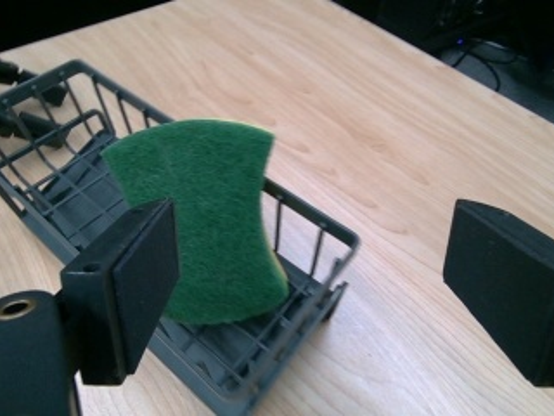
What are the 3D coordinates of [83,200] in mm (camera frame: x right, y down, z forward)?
(-139, -6, 272)

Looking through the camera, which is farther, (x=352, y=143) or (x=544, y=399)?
(x=352, y=143)

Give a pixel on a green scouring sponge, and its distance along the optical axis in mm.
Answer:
(205, 227), 178 mm

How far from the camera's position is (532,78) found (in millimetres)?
1655

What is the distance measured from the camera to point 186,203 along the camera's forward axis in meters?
0.175

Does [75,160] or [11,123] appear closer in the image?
[75,160]

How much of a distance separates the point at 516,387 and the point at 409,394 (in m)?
0.070

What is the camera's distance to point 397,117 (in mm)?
395

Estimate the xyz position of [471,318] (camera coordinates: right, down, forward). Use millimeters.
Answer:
(136, 77, 260)

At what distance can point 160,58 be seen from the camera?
44.3 cm

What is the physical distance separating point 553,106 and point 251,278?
1844 millimetres

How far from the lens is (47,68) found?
42.6cm

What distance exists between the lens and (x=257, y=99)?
0.404 m

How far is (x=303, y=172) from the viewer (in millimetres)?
341

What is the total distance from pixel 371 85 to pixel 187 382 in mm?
356

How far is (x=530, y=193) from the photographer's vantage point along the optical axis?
335mm

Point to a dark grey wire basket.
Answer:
[26,97]

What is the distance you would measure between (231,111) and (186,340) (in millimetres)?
243

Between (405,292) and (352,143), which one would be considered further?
(352,143)
